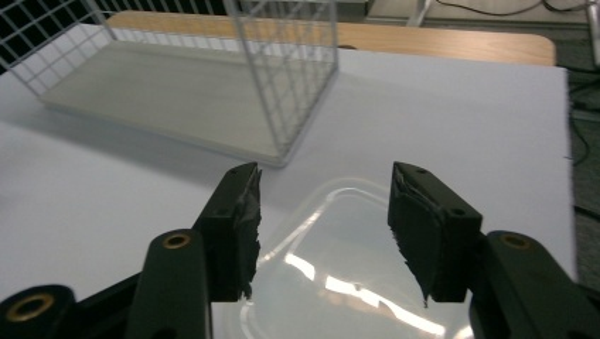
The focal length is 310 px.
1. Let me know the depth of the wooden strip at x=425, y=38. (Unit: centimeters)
43.2 cm.
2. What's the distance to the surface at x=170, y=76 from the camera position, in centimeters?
40.9 cm.
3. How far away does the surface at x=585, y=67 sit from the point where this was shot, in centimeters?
126.1 cm.
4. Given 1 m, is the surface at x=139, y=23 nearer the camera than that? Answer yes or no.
Yes.
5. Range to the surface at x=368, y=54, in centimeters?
39.4 cm.
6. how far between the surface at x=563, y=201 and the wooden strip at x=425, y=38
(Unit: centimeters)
28.6 cm.
